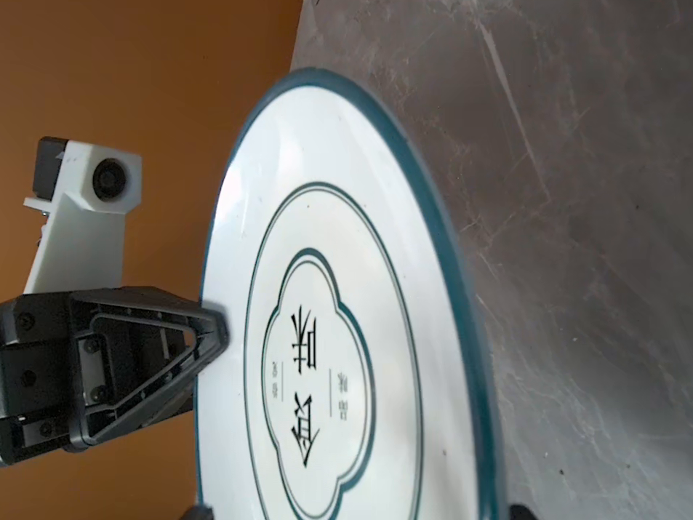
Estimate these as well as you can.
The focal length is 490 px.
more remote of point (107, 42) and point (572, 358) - Point (107, 42).
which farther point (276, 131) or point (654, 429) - Point (654, 429).
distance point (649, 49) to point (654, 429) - 14.6 cm.
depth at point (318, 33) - 57.9 cm.
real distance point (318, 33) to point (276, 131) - 47.6 cm.
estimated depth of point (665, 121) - 19.6 cm.
